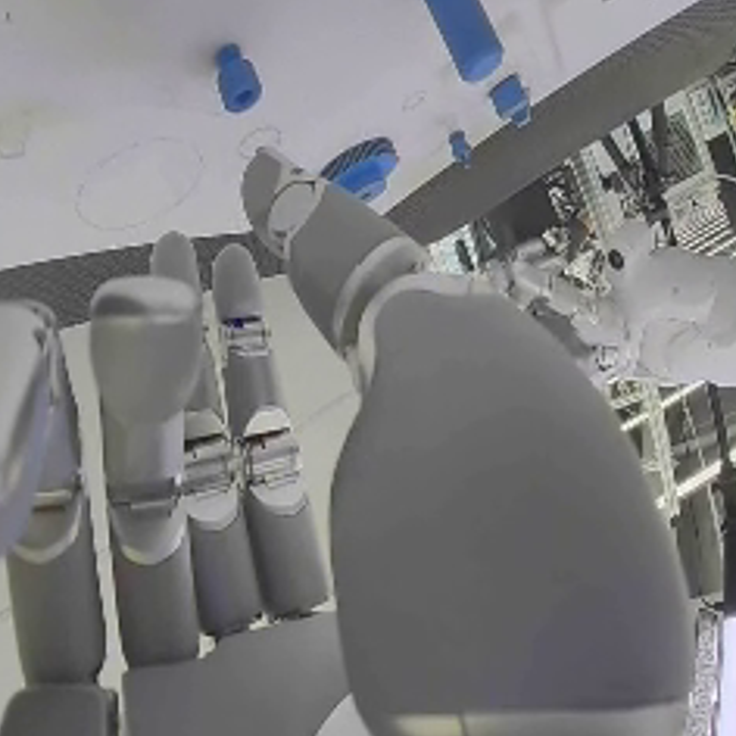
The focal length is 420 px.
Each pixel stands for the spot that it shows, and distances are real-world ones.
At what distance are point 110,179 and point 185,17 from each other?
0.082 m

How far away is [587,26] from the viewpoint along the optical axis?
21.8cm

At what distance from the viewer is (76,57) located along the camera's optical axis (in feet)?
0.291

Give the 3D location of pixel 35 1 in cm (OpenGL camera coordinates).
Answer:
(-7.8, 7.1, -6.6)

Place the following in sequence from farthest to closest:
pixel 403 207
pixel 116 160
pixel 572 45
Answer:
pixel 403 207 → pixel 572 45 → pixel 116 160

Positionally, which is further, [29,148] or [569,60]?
[569,60]

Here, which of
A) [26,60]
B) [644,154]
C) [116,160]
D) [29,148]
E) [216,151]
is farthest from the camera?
[644,154]

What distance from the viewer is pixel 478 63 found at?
0.116m

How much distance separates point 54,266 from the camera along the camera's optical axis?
18.9cm

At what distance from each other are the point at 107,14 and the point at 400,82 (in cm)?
15.8

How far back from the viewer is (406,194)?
426 mm

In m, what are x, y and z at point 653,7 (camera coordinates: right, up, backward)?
(0.210, 0.206, -0.221)

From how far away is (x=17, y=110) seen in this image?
90mm

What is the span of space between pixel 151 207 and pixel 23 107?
10.4cm

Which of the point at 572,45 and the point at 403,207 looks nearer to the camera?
the point at 572,45

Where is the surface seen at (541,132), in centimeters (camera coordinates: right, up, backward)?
(20.3, 21.7, -43.6)

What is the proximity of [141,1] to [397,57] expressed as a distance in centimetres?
12.6

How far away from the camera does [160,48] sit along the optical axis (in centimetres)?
10.5

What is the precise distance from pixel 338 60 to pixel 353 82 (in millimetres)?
26

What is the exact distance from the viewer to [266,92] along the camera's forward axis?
15.9cm

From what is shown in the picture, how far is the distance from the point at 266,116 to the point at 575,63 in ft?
0.834

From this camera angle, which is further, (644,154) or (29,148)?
(644,154)

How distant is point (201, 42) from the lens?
0.112m
